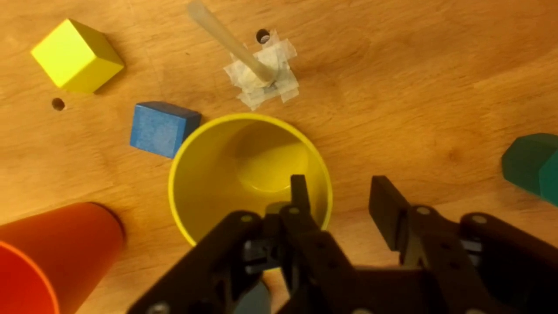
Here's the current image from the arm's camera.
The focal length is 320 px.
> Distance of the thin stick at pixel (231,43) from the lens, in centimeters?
15.2 centimeters.
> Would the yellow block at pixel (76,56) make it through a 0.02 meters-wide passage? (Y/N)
N.
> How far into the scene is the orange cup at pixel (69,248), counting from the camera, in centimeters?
19.5 centimeters.
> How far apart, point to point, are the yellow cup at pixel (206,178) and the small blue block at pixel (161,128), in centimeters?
4.7 centimeters.
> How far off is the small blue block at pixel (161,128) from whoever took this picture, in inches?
8.0 inches.
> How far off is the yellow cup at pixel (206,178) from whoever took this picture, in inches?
7.4 inches.
